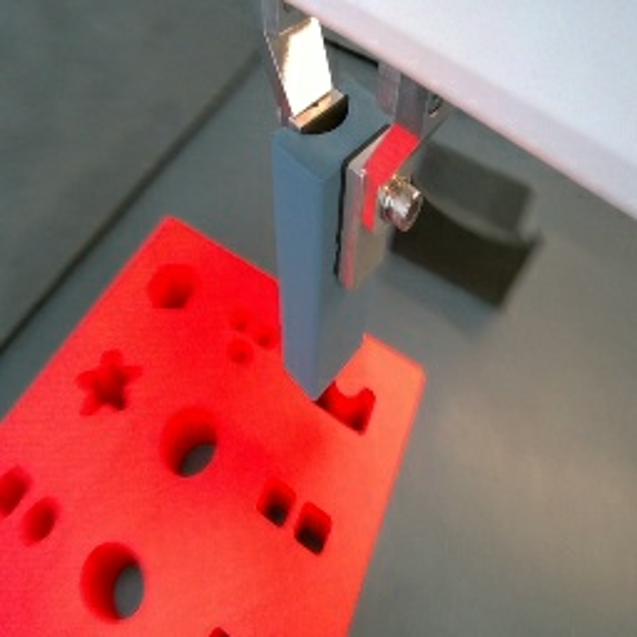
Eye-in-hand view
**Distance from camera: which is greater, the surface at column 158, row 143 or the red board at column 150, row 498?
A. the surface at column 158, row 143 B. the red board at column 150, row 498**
A. the surface at column 158, row 143

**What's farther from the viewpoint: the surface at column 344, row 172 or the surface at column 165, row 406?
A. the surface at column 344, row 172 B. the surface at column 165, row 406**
B. the surface at column 165, row 406

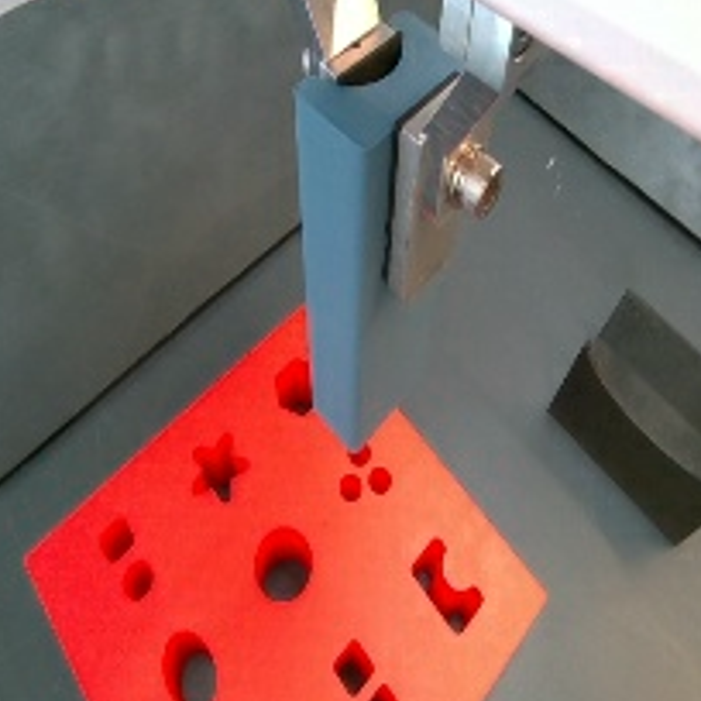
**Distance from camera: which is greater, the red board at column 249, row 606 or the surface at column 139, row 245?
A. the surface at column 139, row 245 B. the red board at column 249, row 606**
A. the surface at column 139, row 245

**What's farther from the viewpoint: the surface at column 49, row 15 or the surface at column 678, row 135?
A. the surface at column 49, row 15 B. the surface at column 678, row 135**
B. the surface at column 678, row 135

